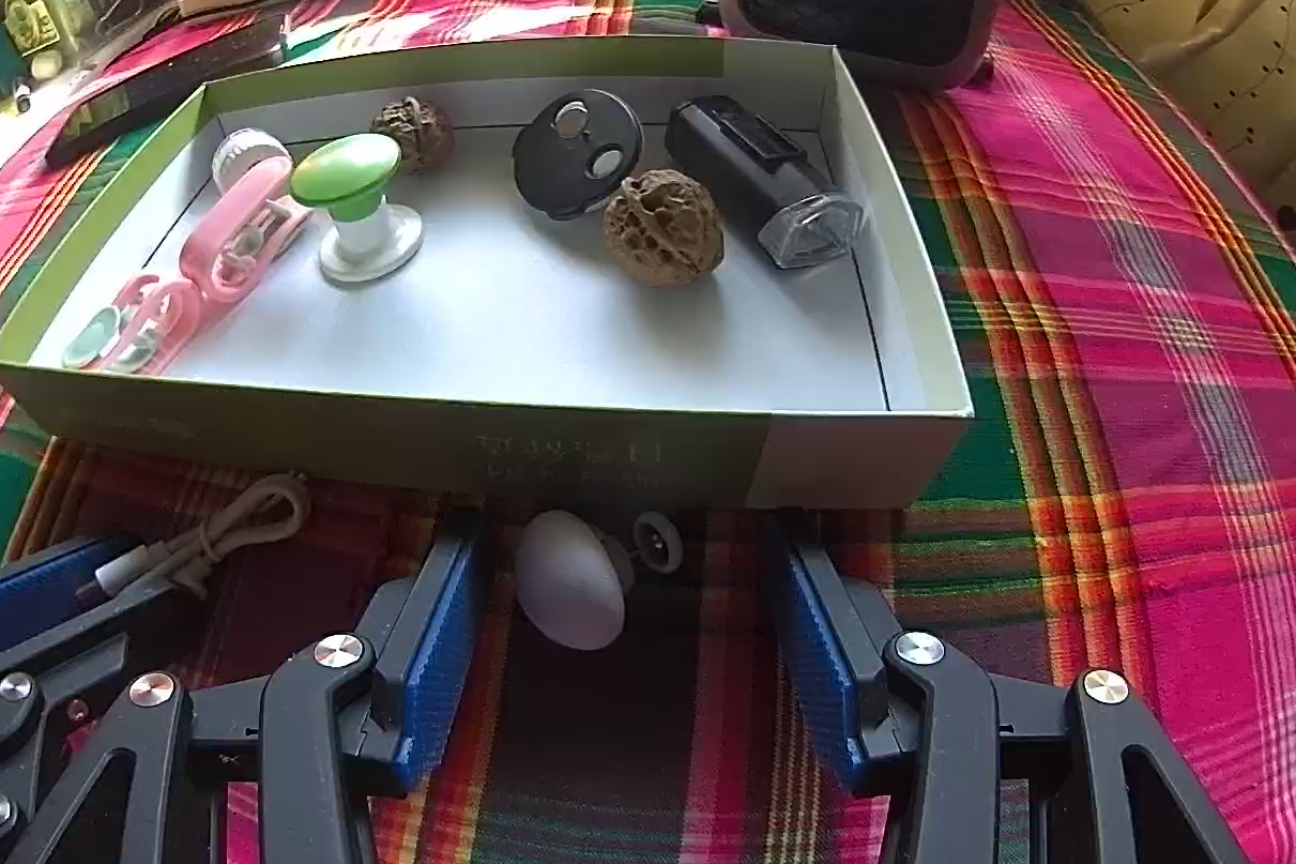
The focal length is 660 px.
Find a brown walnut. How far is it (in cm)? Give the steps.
Position in the image: (661, 228)
Endpoints: (644, 173), (681, 284)
Size in pixels = sqrt((681 - 644)^2 + (284 - 173)^2) = 117 px
True size ≈ 2.9 cm
Distance = focal length * true size / size in pixels = 660 * 2.9 / 117 = 16.4 cm
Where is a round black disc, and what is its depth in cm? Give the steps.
Position in the image: (576, 151)
Endpoints: (524, 201), (629, 105)
Size in pixels = sqrt((629 - 524)^2 + (201 - 105)^2) = 142 px
True size ≈ 4.2 cm
Distance = focal length * true size / size in pixels = 660 * 4.2 / 142 = 19.5 cm
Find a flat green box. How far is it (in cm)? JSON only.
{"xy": [457, 437], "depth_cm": 11.4}
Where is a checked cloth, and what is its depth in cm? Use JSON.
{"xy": [1161, 390], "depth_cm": 14.4}
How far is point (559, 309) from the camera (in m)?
0.168
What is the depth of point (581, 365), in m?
0.157
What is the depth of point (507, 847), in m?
0.092
